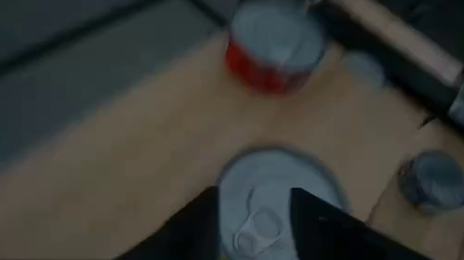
Operator: Before I do anything, I need to know how wide the can near <276, 43> is.
Robot: 7.6cm.
